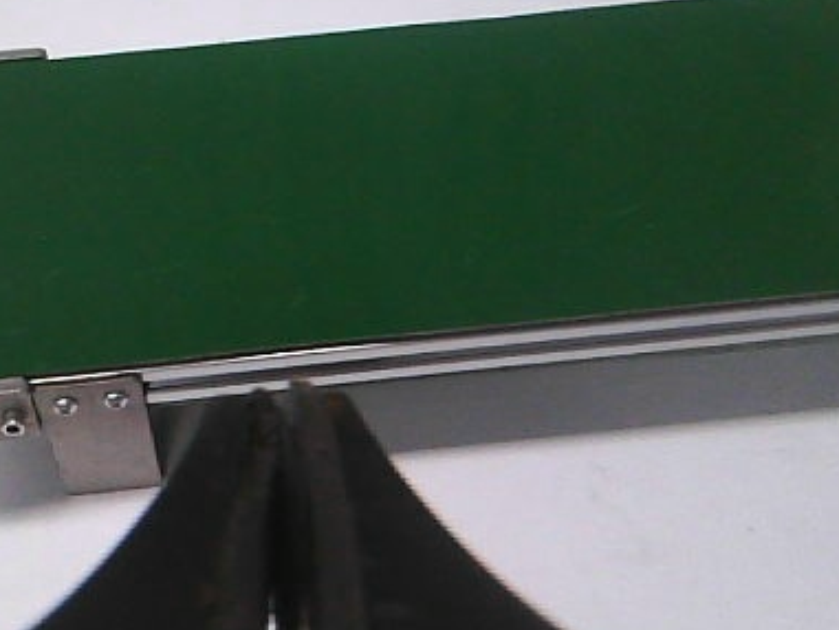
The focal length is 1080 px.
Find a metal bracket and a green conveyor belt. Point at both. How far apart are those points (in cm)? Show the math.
Metal bracket: at (95, 426), depth ≈ 34.9 cm
Green conveyor belt: at (203, 201), depth ≈ 37.7 cm
Difference across the image ≈ 8.0 cm
Depth difference = 37.7 − 34.9 = 2.8 cm
Straight-line distance = √(difference across the image² + depth difference²) = √(8.0² + 2.8²) = 8.5 cm
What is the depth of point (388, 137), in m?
0.396
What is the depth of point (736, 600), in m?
0.353
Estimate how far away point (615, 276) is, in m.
0.350
